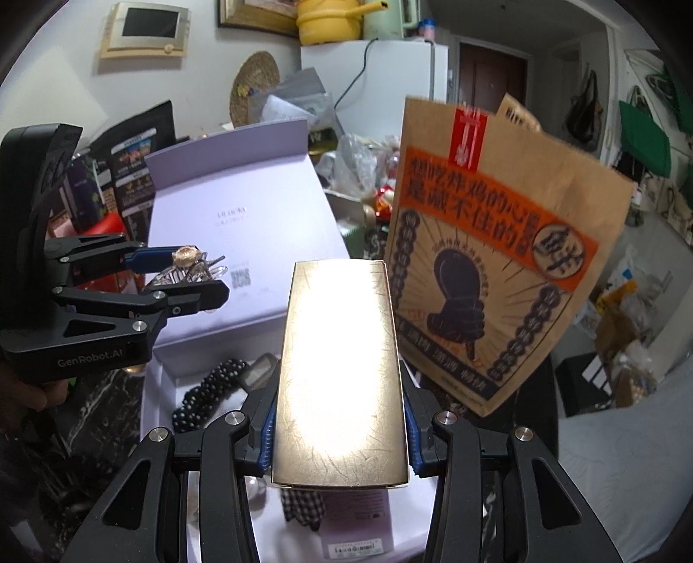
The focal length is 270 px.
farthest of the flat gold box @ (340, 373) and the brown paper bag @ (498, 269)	brown paper bag
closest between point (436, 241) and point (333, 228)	point (436, 241)
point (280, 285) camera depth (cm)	24.7
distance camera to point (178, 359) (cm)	22.7
